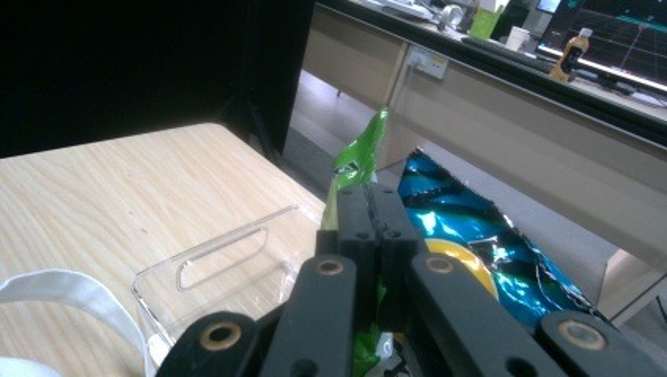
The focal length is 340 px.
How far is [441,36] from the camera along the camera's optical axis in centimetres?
88.6

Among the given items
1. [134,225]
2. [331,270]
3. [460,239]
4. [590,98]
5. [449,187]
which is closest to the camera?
[331,270]

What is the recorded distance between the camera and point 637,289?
46.93 inches

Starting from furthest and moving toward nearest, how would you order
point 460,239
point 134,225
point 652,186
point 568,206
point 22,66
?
point 568,206 → point 652,186 → point 22,66 → point 134,225 → point 460,239

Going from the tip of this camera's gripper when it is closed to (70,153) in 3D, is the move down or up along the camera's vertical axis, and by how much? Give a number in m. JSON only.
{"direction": "up", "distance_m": 0.051}

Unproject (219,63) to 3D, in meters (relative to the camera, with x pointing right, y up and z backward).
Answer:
(-0.440, 0.486, -1.317)

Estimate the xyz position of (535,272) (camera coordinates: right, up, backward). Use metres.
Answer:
(0.080, -0.033, -0.134)

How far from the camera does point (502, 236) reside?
6.00 inches

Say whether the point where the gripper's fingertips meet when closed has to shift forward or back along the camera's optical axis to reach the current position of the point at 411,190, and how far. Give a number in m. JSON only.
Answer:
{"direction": "forward", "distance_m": 0.084}

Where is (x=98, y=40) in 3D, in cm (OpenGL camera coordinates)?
(-69.3, 44.1, -100.1)

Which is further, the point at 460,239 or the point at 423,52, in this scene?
the point at 423,52

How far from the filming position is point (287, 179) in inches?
19.04

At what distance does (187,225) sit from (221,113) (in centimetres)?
116.0

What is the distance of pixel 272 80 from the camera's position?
53.16 inches

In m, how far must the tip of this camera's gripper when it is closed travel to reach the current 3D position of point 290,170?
1.571

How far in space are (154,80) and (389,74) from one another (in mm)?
938

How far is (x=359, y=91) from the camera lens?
164.9 centimetres

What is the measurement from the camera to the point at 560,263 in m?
1.581

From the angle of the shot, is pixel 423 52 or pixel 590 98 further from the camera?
pixel 423 52

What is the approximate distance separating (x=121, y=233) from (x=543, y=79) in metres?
0.884

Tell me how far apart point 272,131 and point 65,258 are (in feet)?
3.916

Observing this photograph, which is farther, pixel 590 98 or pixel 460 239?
pixel 590 98

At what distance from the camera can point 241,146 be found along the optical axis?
1.725 feet

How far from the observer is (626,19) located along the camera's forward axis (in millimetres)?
1260

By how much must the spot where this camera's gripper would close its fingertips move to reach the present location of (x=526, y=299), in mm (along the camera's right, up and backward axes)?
(61, -34, -11)

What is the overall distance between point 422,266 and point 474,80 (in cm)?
140.5

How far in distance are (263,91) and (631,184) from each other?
1.350m
